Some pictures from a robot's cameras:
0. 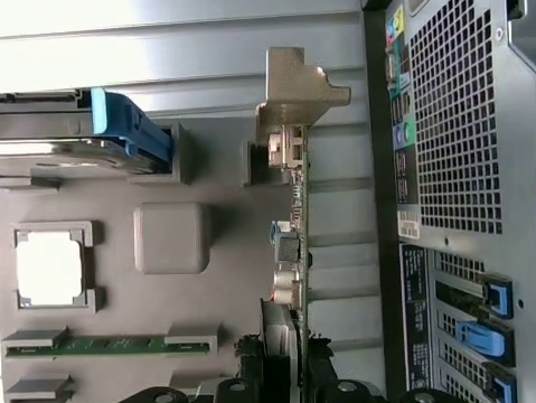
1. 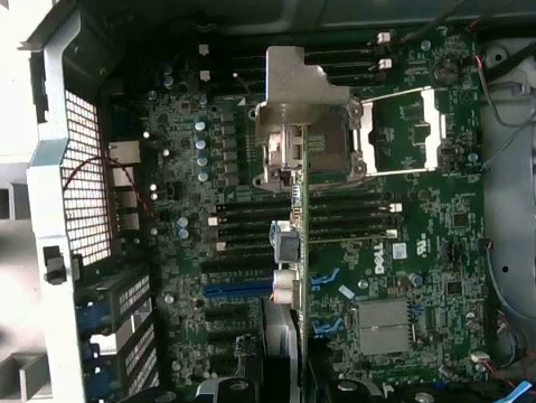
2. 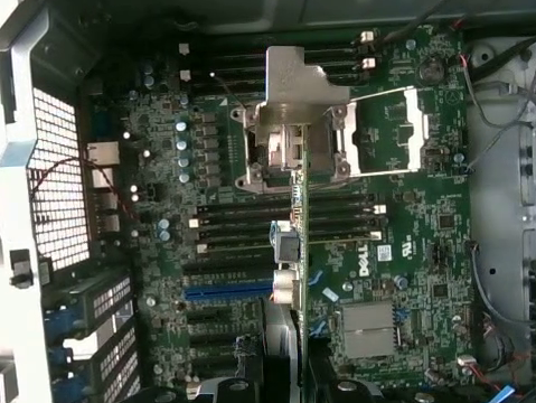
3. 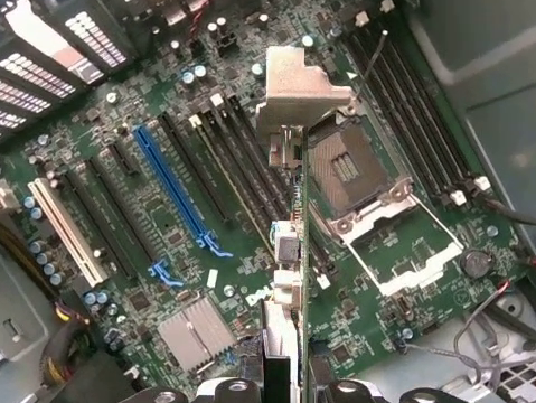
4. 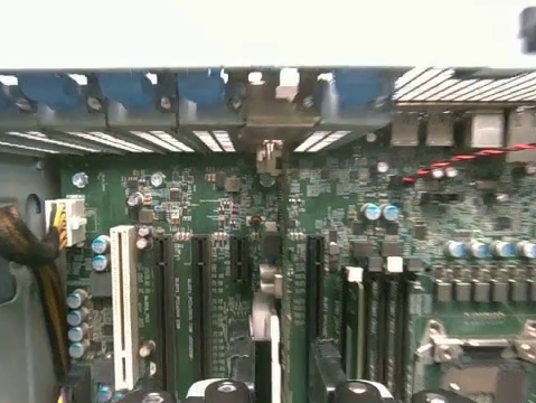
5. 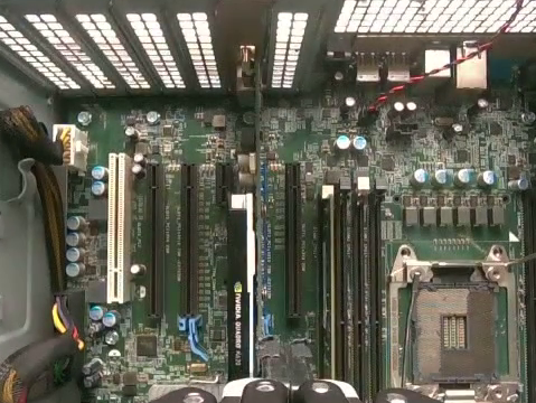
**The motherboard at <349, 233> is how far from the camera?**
26.2 centimeters.

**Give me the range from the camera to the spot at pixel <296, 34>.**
19.7 centimeters.

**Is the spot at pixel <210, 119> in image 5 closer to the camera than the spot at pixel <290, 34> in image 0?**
Yep.

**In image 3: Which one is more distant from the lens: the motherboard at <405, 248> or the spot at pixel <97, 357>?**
The motherboard at <405, 248>.

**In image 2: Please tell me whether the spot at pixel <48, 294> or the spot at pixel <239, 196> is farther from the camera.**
The spot at pixel <239, 196>.

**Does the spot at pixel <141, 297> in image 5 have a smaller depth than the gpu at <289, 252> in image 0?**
Nope.

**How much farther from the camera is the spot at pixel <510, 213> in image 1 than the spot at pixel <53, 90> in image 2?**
10.6 centimeters.

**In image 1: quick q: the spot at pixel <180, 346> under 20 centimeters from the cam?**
Nope.

